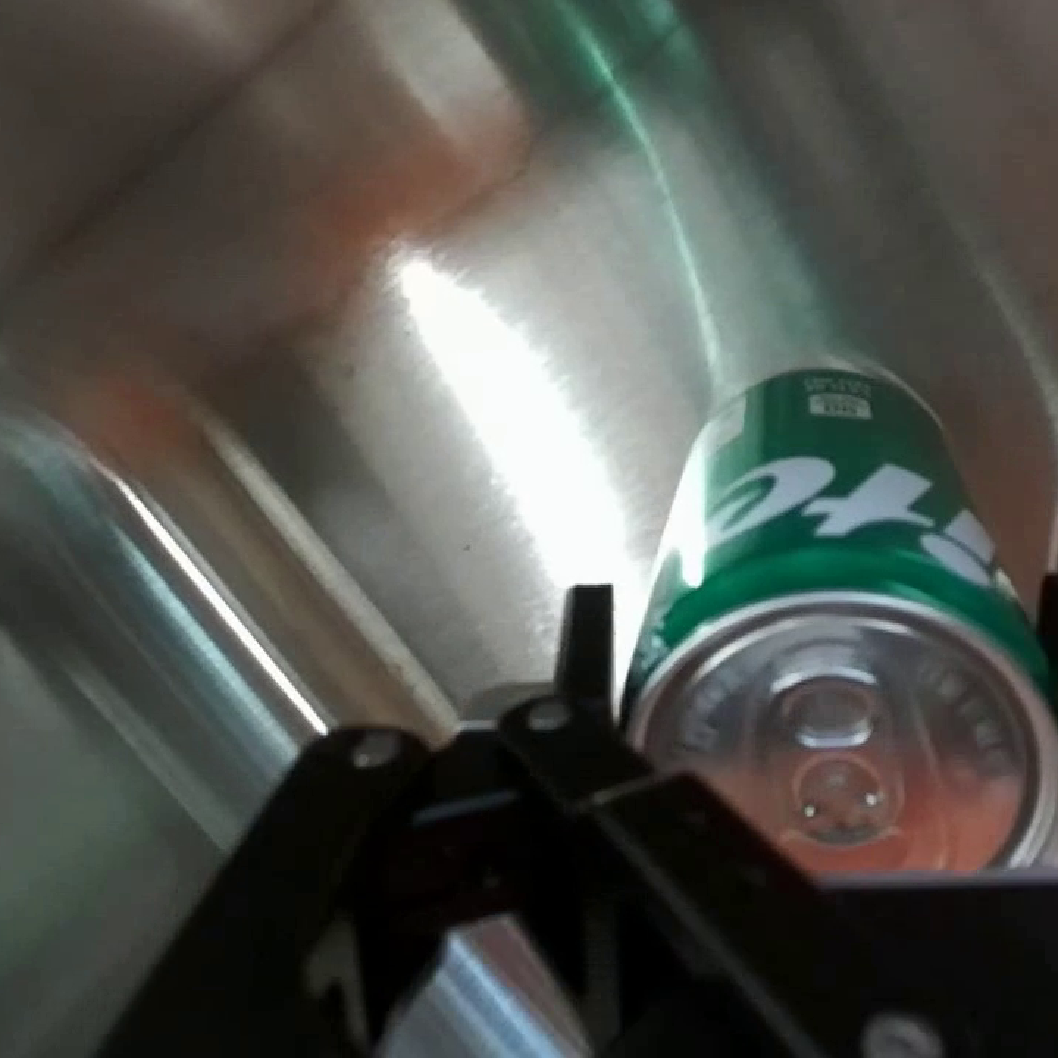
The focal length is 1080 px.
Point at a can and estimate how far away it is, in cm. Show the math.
Location: (836, 681)
Opposite edges: (644, 623), (1026, 617)
Apparent span = sqrt((1026 - 644)^2 + (623 - 617)^2) = 382 px
True span ≈ 4.6 cm
Distance from the camera = focal length * true span / apparent span = 1080 * 4.6 / 382 = 13.0 cm
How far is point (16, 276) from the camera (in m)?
0.189
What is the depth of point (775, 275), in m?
0.209
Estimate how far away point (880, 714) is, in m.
0.129
